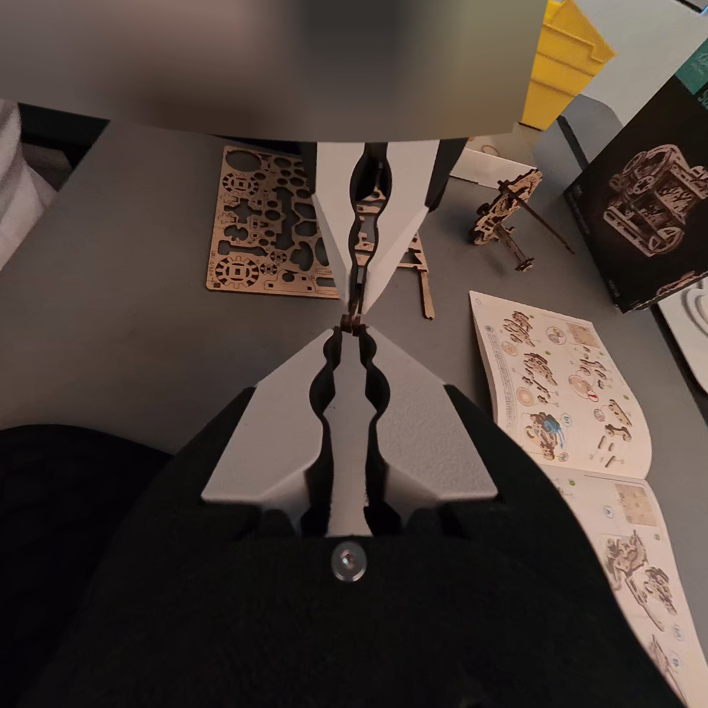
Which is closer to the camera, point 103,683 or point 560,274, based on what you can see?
point 103,683

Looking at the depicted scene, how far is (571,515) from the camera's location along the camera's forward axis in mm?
61

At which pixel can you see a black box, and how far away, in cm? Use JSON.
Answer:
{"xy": [651, 199], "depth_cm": 30.4}

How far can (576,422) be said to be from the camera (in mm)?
228

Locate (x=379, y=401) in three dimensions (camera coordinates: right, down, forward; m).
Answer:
(0.009, 0.017, 0.105)

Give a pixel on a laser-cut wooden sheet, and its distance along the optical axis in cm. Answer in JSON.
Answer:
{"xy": [299, 287], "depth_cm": 23.2}

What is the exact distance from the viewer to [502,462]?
0.071 metres

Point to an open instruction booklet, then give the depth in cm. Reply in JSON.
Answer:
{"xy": [555, 383], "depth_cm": 24.1}

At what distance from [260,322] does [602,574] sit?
20.6 centimetres

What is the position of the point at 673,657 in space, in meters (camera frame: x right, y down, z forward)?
(0.199, 0.189, 0.185)

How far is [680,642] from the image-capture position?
190 mm

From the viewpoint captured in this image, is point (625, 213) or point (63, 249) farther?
point (625, 213)

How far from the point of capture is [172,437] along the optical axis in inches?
6.66

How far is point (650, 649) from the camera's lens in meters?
0.184

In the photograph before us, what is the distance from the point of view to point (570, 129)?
0.514 meters

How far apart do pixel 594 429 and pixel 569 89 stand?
0.495 m

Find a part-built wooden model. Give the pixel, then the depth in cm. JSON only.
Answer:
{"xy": [502, 214], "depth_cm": 29.9}

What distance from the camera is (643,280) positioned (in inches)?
12.04

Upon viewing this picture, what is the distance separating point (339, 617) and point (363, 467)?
149mm

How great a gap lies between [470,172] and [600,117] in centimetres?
47.1
